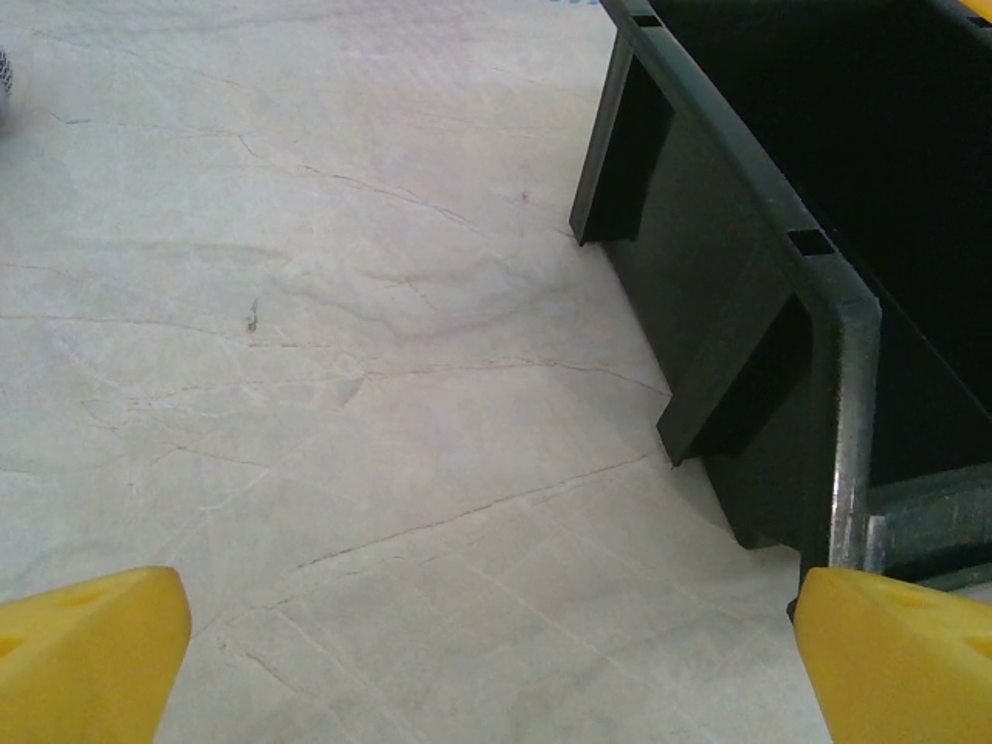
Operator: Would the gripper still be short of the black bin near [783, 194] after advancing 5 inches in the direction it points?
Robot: no
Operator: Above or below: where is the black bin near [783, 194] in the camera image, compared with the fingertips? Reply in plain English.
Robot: In the camera image, the black bin near [783, 194] is above the fingertips.
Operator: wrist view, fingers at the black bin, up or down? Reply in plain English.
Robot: Nudge it up.
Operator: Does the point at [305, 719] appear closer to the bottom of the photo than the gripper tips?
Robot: Yes.
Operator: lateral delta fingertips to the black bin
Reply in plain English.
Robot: Estimate: 2.3 inches right.
